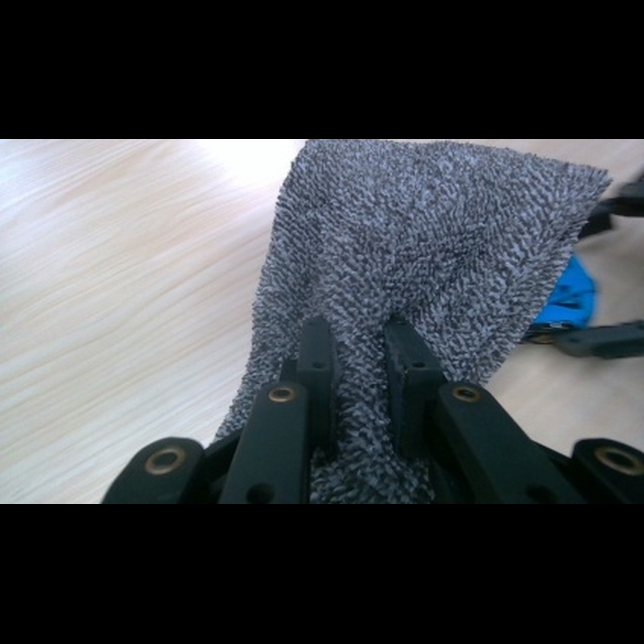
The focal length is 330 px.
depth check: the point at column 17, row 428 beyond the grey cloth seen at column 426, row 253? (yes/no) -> Yes
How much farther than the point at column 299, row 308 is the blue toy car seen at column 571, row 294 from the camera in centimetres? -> 7.7 centimetres
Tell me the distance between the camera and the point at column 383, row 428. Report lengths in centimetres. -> 8.5 centimetres
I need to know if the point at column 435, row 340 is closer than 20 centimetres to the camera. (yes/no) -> Yes
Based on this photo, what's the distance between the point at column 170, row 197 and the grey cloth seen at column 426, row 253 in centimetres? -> 22.0 centimetres
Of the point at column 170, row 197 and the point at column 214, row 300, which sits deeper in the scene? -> The point at column 170, row 197
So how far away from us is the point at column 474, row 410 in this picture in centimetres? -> 6.5 centimetres
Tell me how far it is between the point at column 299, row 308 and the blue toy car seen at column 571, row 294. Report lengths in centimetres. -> 16.7 centimetres
